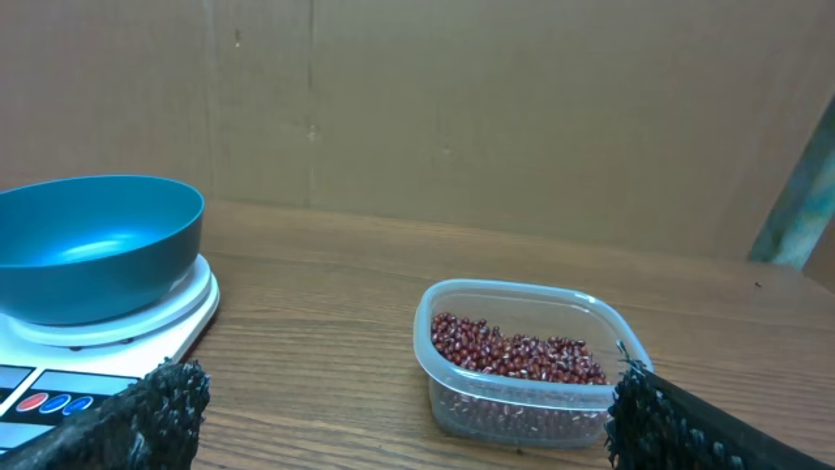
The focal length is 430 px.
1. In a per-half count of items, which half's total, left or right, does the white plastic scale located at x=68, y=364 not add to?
right
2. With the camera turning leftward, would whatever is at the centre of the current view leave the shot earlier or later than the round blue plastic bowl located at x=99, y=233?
earlier
